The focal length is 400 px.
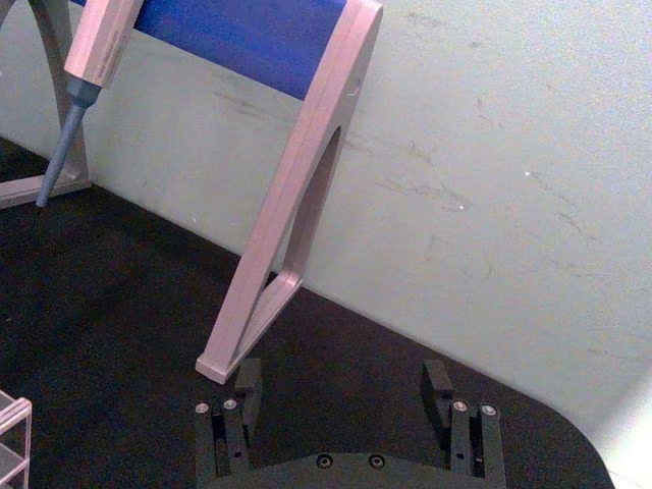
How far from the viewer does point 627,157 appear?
0.333 meters

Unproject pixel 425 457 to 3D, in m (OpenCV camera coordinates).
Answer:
(0.078, 0.165, 0.307)

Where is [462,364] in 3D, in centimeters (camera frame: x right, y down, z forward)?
(14.9, 12.8, 42.9)

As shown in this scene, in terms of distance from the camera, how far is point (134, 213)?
462mm

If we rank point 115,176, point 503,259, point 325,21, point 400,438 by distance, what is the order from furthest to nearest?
point 115,176, point 503,259, point 400,438, point 325,21

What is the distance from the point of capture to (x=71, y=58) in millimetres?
258

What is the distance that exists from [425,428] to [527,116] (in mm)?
278

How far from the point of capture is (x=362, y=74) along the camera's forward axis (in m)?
0.277

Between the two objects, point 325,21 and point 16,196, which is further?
point 16,196

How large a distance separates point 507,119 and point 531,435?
290 mm

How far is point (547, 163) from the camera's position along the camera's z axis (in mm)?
350

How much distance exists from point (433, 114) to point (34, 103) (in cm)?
46.8

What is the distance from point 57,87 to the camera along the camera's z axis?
39.0 cm

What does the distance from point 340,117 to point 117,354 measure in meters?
0.233

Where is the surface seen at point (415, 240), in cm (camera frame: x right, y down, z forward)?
(9.2, -0.4, 40.5)

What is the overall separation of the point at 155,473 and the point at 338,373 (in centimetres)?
16.6

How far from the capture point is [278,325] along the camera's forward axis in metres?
0.378

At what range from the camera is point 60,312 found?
0.304 meters

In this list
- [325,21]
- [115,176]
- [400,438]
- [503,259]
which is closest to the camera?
[325,21]

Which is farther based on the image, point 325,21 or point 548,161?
point 548,161

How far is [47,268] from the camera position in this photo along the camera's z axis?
337 millimetres

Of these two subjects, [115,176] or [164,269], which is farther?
[115,176]

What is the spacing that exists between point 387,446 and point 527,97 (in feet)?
1.006
